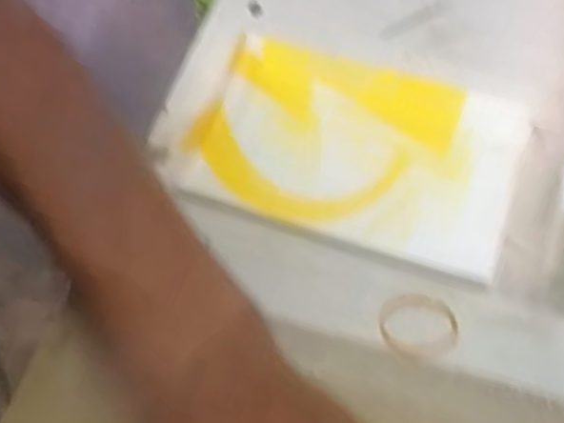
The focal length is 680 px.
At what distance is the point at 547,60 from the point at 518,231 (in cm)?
12.4

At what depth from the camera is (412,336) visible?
0.333 m

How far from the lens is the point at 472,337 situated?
0.333m

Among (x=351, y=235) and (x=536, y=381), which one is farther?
(x=351, y=235)

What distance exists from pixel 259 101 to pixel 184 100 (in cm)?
4.4

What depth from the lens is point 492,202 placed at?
0.363m

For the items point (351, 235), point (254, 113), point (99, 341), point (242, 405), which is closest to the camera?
point (242, 405)

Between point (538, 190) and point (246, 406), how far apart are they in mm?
212

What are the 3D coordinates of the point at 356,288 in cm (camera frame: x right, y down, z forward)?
(3.8, 3.9, 34.5)

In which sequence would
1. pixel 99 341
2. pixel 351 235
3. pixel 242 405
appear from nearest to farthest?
pixel 242 405
pixel 99 341
pixel 351 235

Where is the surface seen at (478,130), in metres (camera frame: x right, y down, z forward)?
(0.113, -0.046, 0.385)

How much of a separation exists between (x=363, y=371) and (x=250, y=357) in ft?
0.288

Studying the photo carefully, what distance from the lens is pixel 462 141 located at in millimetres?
381

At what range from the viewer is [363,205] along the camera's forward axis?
36.6 centimetres

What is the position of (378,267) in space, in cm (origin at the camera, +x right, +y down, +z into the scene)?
(5.0, 2.9, 35.0)

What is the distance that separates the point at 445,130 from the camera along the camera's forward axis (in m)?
0.382

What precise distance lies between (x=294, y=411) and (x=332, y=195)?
144mm

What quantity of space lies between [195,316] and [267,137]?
0.512 feet

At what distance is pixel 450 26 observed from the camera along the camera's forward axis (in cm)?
43.7

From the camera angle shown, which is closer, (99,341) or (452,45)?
(99,341)

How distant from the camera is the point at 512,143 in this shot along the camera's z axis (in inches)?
14.99

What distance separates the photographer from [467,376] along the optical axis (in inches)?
12.71
